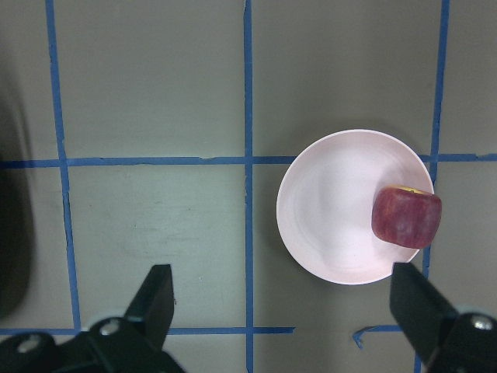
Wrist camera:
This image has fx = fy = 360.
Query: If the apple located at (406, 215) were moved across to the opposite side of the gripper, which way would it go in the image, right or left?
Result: left
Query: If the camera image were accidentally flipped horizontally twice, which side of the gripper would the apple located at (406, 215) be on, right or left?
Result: right
